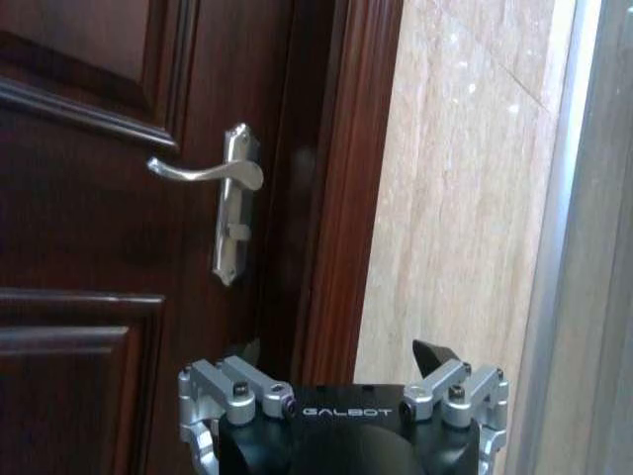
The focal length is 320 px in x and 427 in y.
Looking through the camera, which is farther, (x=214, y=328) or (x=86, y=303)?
(x=214, y=328)

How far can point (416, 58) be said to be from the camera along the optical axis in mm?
420

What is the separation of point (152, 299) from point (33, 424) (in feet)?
0.456

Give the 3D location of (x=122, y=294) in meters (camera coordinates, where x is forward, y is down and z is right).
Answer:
(0.354, 0.043, -0.216)

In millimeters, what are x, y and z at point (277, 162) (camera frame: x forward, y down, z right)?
(417, -77, -53)

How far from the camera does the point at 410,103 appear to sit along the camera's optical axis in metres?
0.421

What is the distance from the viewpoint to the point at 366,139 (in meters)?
0.359

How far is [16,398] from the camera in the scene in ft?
1.041

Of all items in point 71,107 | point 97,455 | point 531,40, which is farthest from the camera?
point 531,40

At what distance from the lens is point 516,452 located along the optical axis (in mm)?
663

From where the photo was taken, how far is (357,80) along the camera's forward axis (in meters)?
0.350

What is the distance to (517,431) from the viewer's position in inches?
26.28

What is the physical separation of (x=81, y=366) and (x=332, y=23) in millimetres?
390

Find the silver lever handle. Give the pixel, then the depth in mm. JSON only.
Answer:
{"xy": [229, 192], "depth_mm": 392}

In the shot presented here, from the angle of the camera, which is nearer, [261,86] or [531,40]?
[261,86]

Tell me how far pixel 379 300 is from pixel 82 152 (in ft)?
1.162

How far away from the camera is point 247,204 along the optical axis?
0.406 meters

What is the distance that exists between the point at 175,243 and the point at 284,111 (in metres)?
0.182
